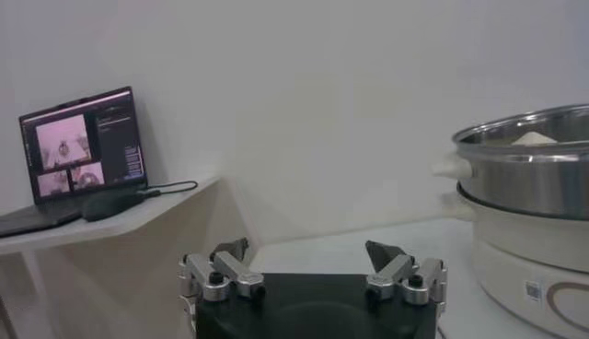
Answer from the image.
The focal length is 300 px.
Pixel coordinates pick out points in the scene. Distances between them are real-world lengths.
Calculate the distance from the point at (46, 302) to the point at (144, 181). 589 millimetres
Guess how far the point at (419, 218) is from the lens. 703 millimetres
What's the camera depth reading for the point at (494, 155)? 333 millimetres
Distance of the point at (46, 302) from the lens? 943 millimetres
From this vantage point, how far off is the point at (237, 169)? 767 millimetres
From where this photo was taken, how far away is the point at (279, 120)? 727 millimetres
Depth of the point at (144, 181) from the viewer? 760 millimetres
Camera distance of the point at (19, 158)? 883 millimetres
